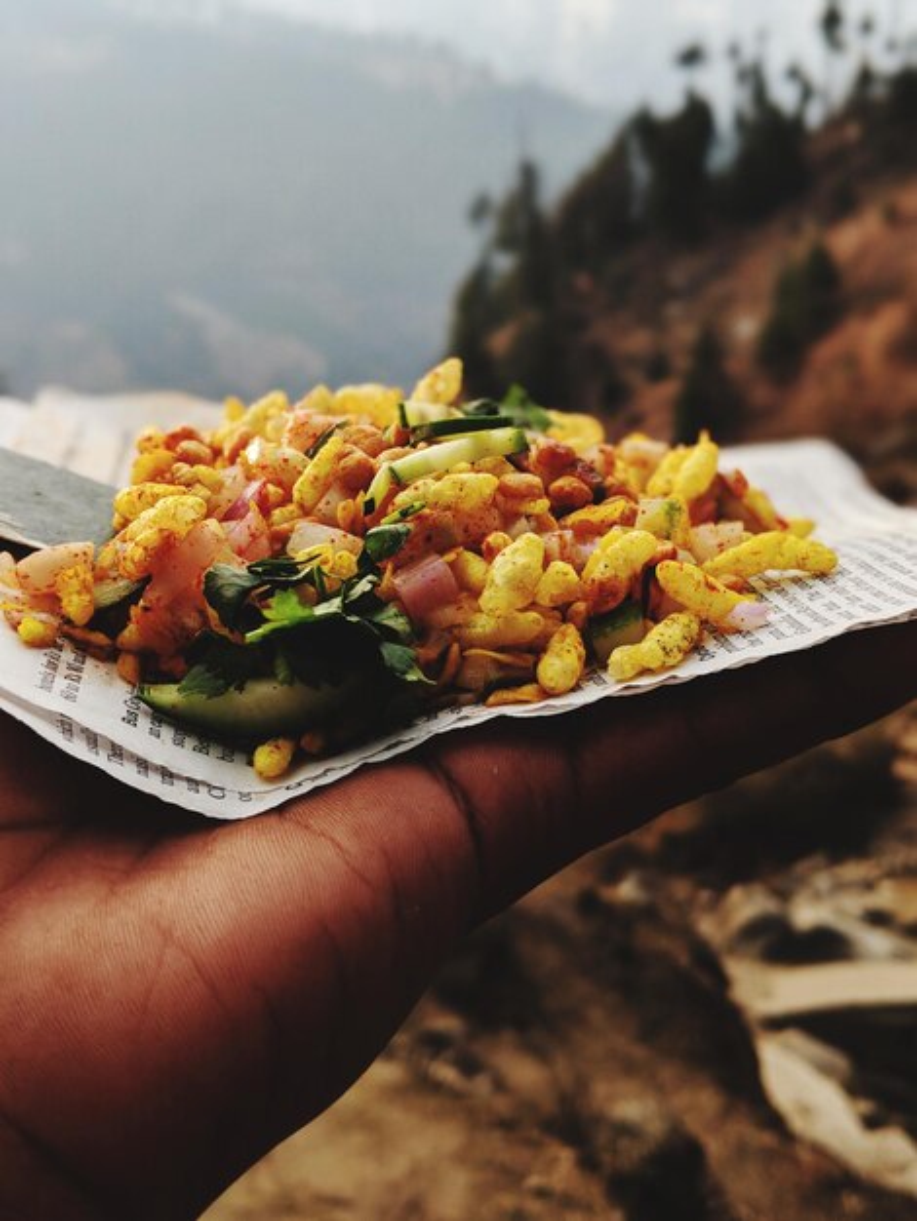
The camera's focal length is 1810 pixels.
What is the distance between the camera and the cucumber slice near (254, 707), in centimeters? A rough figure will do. The cucumber slice near (254, 707) sits about 30 cm away.
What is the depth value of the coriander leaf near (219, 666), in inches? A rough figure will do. Maybe 12 in.
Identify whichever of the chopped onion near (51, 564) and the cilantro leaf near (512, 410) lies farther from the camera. The farther one is the cilantro leaf.
